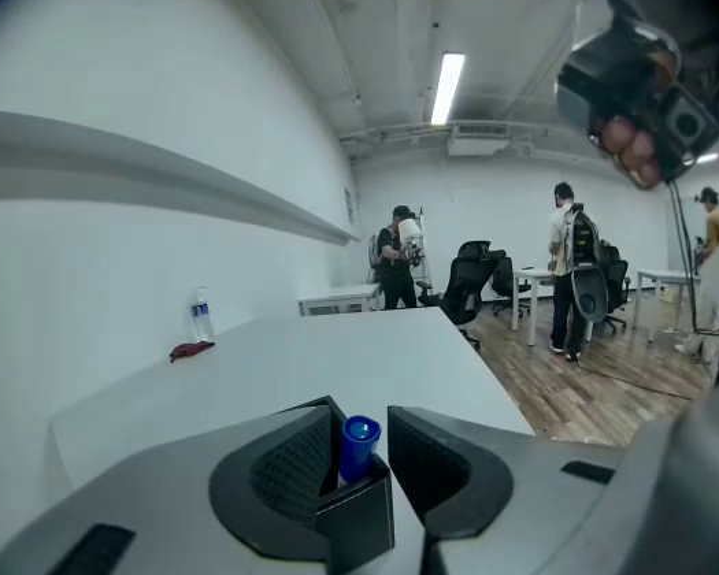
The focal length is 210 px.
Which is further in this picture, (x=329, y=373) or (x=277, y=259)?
(x=277, y=259)

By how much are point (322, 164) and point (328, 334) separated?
1.922 meters

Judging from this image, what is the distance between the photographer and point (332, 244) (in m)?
2.476

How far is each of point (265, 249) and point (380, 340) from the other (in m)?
0.971

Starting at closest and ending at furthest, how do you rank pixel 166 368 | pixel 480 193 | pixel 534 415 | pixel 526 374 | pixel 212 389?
pixel 212 389 → pixel 166 368 → pixel 534 415 → pixel 526 374 → pixel 480 193

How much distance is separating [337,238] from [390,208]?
4.303ft

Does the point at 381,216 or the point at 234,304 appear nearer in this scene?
the point at 234,304

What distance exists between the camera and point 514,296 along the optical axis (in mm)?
2071

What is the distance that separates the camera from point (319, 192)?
180.4 centimetres

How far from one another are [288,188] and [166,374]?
3.956ft

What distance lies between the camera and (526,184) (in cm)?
295.9

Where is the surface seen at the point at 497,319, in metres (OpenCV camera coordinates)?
(1.947, 0.416, 2.584)

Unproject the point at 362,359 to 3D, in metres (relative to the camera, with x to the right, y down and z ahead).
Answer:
(0.007, 0.166, 0.458)

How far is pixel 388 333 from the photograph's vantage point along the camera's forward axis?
0.604 metres

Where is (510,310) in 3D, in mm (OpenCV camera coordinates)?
(2440, 317, 2926)

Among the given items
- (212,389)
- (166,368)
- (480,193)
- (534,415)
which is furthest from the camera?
(480,193)

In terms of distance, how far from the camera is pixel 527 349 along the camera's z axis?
5.270ft

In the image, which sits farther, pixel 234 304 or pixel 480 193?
pixel 480 193

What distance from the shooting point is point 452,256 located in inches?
130.99

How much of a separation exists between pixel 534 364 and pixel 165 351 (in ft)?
7.585

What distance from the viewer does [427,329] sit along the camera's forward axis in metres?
0.596

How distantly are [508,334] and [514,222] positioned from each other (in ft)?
7.245

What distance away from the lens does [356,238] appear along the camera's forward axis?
331.2cm
